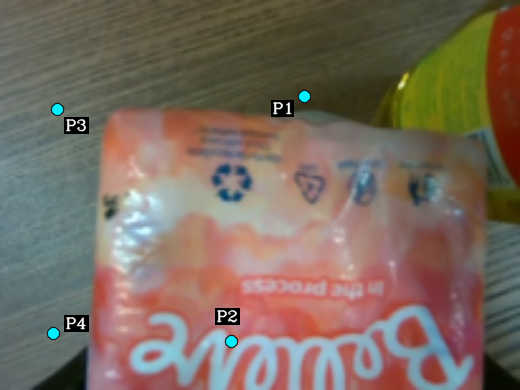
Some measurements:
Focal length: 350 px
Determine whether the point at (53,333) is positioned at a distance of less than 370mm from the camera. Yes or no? Yes.
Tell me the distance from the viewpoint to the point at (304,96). 156mm.
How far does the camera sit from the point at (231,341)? 44mm.
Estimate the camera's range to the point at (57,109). 158mm.
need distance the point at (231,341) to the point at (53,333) 151mm.
